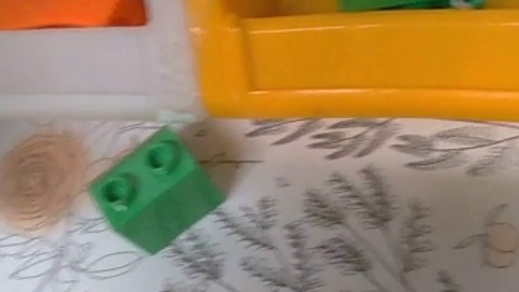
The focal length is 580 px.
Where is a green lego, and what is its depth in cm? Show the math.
Pixel: (158, 190)
Endpoints: (112, 227), (196, 162)
Apparent size = √((196 − 112)² + (227 − 162)²) = 106 px
True size ≈ 3.1 cm
Depth = focal length × true size ÷ apparent size = 580 × 3.1 ÷ 106 = 17.0 cm
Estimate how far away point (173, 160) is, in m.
0.17
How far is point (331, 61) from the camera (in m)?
0.15
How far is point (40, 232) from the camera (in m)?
0.21
